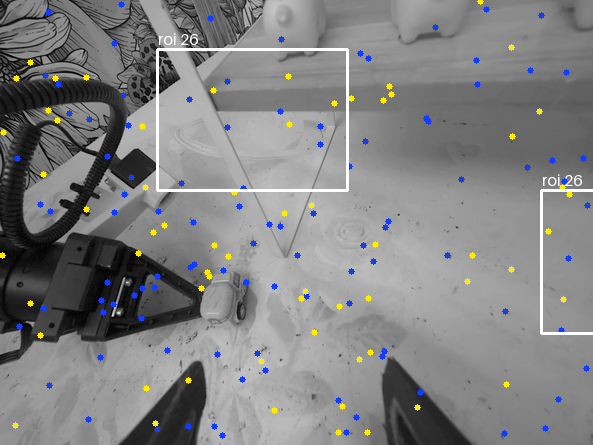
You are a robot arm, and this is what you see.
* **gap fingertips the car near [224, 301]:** 0.12 m
